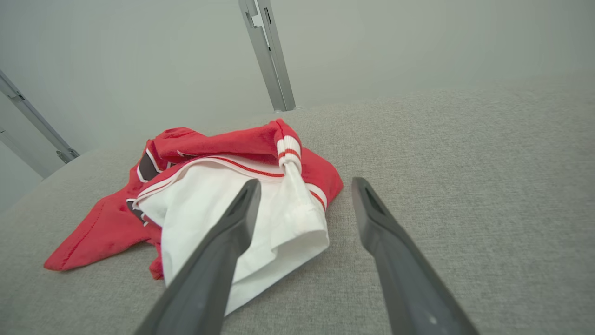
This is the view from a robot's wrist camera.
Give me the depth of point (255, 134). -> 0.168 m
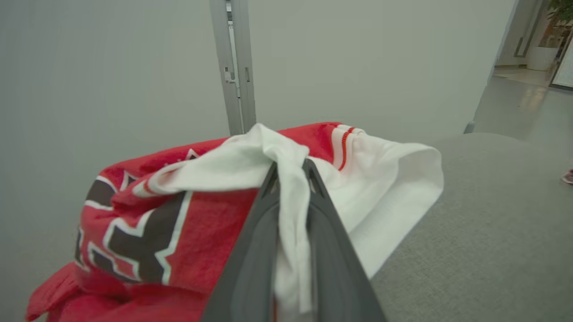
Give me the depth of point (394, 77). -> 0.698 m
